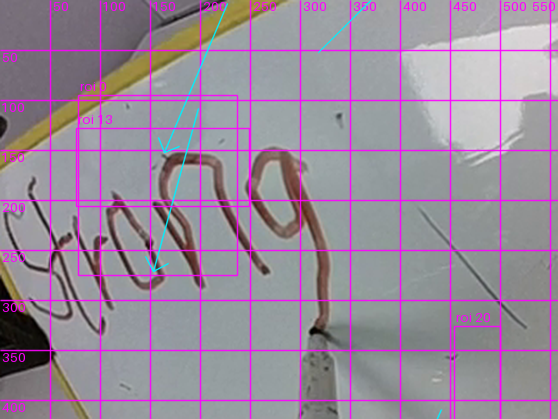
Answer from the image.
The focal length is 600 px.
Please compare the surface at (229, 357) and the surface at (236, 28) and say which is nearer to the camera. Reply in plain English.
Going with the surface at (236, 28).
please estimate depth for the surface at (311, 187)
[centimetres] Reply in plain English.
13.1 cm or so.
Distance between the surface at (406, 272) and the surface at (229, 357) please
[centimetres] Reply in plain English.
Looks like 6.5 cm.
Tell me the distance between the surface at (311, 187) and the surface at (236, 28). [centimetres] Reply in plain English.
Just about 3.8 cm.
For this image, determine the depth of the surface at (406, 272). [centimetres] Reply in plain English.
Depth: 12.8 cm.
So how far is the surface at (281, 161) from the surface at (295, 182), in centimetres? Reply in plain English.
approx 0.6 cm
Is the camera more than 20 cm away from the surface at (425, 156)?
no
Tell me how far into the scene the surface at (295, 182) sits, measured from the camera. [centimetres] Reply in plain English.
13.3 cm or so.
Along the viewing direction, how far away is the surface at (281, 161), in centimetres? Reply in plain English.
That's 13.3 cm.
